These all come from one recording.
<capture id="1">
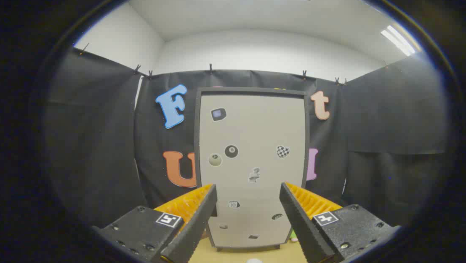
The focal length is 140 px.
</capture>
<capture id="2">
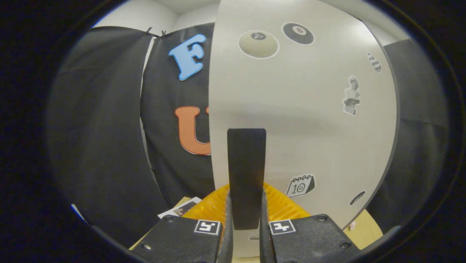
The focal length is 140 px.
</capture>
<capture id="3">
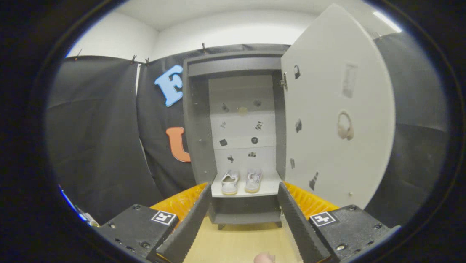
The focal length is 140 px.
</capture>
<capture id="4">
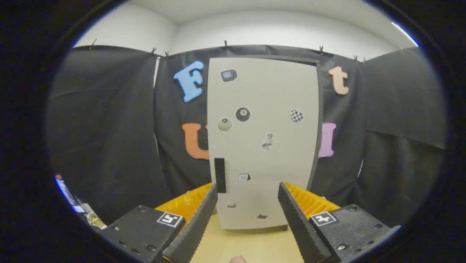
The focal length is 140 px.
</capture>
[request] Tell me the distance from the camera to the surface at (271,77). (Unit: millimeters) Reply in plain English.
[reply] Close to 351 millimetres.
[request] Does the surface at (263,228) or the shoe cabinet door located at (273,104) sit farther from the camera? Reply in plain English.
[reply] The surface at (263,228) is the more distant one.
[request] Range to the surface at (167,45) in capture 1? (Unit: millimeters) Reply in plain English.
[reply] Maybe 1152 millimetres.
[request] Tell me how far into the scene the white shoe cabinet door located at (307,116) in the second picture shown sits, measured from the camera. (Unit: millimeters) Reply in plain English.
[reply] I'd estimate 130 millimetres.
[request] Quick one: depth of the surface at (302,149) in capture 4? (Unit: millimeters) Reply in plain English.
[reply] 384 millimetres, roughly.
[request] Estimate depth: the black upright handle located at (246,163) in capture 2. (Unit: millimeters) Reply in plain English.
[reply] It's about 109 millimetres away.
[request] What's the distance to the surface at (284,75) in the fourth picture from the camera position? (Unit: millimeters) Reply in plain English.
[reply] I'd say 350 millimetres.
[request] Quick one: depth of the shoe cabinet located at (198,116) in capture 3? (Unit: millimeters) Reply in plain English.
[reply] The depth is 561 millimetres.
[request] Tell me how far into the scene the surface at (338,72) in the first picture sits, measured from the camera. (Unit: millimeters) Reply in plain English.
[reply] The surface at (338,72) in the first picture sits about 1036 millimetres away.
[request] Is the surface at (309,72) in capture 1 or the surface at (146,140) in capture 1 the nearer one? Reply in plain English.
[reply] The surface at (146,140) in capture 1 is closer.
